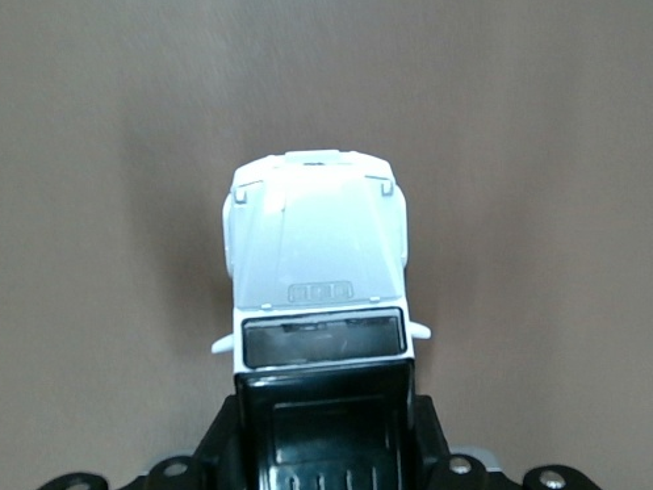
Prompt: Which is at less depth: the surface at (80, 384) or the surface at (384, 279)?
Response: The surface at (384, 279)

Prompt: i need the depth for the surface at (578, 445)
Report lengths in inches.
Response: Around 7.2 inches

Prompt: Please report the distance between the lens and the surface at (90, 72). Report lengths in inches.
Response: Around 6.1 inches

Prompt: If I drew a straight line from the surface at (90, 72) to the surface at (427, 71), how long would it be (inches)?
Response: Around 4.0 inches

Prompt: How far is the surface at (384, 279) located from the surface at (54, 57) (inches)?
Response: Around 4.6 inches

Prompt: Tell me the distance from the viewpoint to the surface at (55, 245). Report lengths in inches.
Response: Around 6.4 inches

Prompt: how far away is the surface at (54, 57) from the camera in this shot
Report lengths in inches.
Response: Around 6.0 inches

